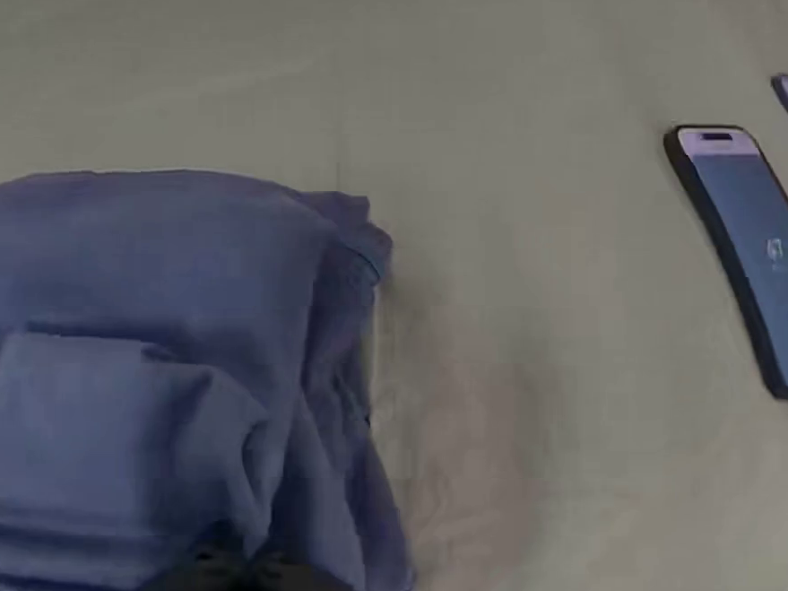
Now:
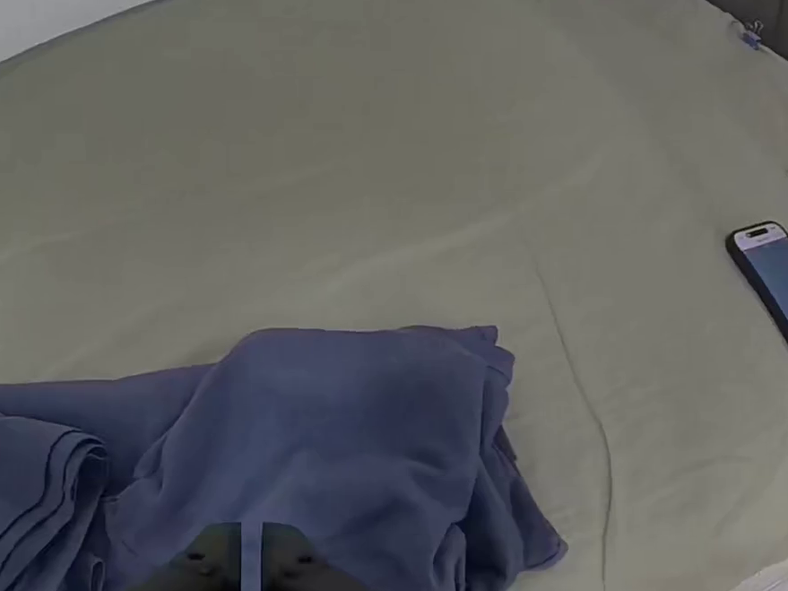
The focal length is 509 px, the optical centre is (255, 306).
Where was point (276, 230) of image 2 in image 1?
[20, 76]
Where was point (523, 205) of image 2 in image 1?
[350, 46]
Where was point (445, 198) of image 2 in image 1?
[240, 32]
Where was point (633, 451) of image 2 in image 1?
[425, 444]
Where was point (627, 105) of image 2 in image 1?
out of view
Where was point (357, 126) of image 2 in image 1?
out of view
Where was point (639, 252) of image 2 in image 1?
[520, 128]
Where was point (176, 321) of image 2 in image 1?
out of view
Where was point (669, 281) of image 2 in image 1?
[560, 177]
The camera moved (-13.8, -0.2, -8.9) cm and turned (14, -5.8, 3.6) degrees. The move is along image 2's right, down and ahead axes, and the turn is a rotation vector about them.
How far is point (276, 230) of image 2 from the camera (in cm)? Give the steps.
In image 1: (20, 76)
Lens distortion: too large to triangulate
Estimated depth: about 39.9 cm
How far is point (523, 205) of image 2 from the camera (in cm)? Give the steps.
In image 1: (350, 46)
Lens distortion: too large to triangulate
Estimated depth: about 35.7 cm
